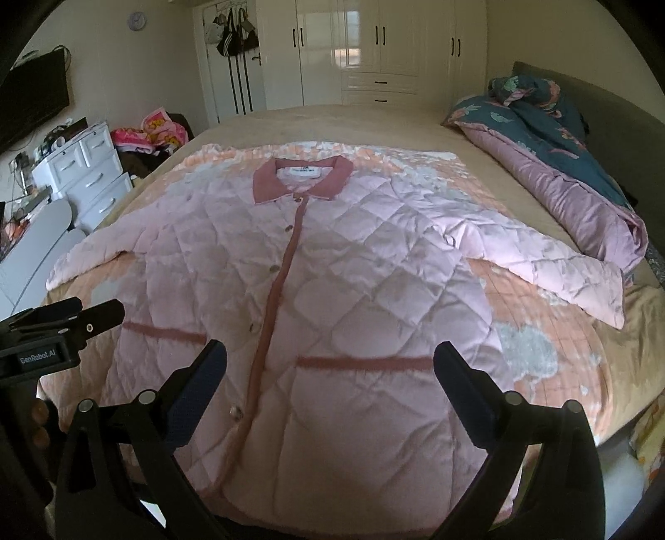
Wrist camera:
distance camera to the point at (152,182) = 69.5 cm
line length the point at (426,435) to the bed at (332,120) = 128.8 cm
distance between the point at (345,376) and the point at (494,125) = 106.9 cm
